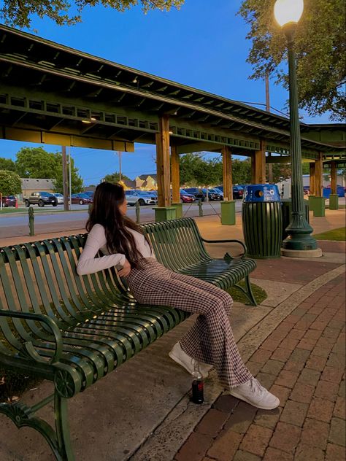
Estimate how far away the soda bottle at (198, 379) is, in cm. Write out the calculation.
Edges: (196, 361), (196, 404)
Actual size ≈ 27.3 cm
Size in the image = 404 − 361 = 43 px
Focal length ≈ 390 px
Distance from the camera = focal length × actual size ÷ size in the image = 390 × 27.3 ÷ 43 = 247.6 cm
